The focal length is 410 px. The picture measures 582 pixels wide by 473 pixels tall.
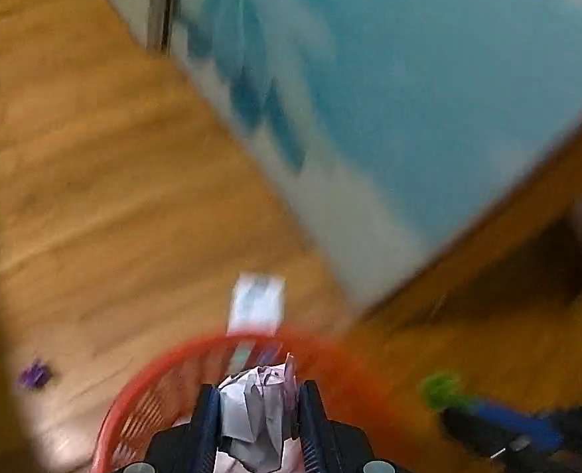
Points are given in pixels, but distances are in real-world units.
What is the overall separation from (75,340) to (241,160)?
0.43 m

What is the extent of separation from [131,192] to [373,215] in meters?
0.40

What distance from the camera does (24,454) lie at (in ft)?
1.32

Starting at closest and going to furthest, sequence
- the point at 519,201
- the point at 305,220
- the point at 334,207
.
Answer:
the point at 519,201
the point at 334,207
the point at 305,220

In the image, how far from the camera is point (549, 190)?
0.35 metres

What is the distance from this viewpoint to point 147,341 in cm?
54.0

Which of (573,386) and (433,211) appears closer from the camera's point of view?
(433,211)

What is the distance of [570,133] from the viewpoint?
29.5 centimetres

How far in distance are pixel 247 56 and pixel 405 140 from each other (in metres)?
0.33

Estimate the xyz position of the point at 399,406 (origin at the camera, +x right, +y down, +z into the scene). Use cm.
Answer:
(18.1, 26.8, 60.4)

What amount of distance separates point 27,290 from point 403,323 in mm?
591

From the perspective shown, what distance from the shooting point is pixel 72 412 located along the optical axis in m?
0.46

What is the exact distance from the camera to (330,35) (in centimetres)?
48.3

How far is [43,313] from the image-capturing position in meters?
0.51

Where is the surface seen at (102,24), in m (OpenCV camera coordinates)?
(-0.471, -0.582, 0.890)

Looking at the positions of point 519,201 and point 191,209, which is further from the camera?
point 191,209

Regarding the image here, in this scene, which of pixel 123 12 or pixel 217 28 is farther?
pixel 123 12

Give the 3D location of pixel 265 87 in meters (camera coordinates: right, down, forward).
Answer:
(-0.037, -0.247, 0.642)

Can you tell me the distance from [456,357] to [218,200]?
512 millimetres

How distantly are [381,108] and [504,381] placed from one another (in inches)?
22.59

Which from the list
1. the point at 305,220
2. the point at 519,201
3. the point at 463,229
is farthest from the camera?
the point at 305,220

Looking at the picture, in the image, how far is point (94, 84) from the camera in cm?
76.8

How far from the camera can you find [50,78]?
0.75m
